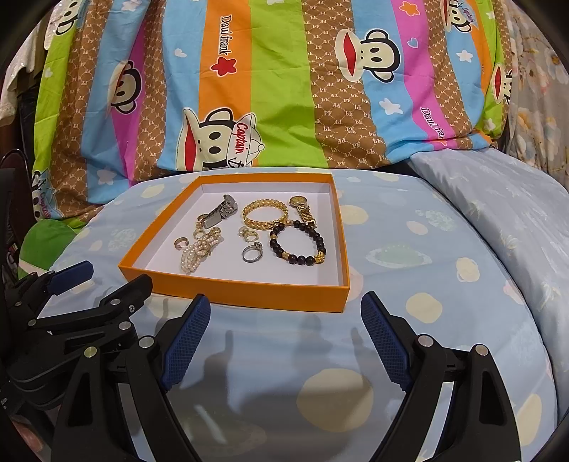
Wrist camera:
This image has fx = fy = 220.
**Camera-to-spot at pixel (184,406) range? No need to be exact. Reply in plain English.**
Approximately 10 cm.

**Determine whether the spot at pixel (435,336) is located at a distance greater than 20 cm from the camera.**
No.

**At what distance from the camera does the spot at pixel (308,201) appear? No need to be exact. Reply in plain English.**
Close to 29 cm.

**How far is the spot at pixel (312,87) from where the picture was taken? No need to be exact. Reply in plain English.**
Depth: 44 cm.

